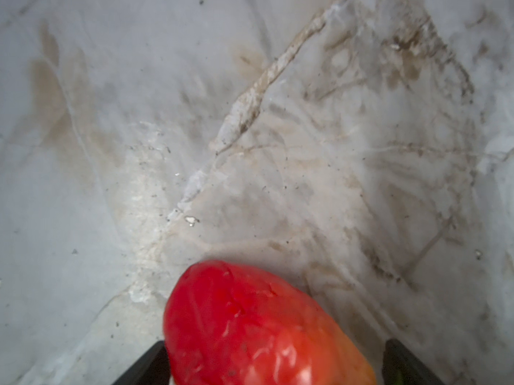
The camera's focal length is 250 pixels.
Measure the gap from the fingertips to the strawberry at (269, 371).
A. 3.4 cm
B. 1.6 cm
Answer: A
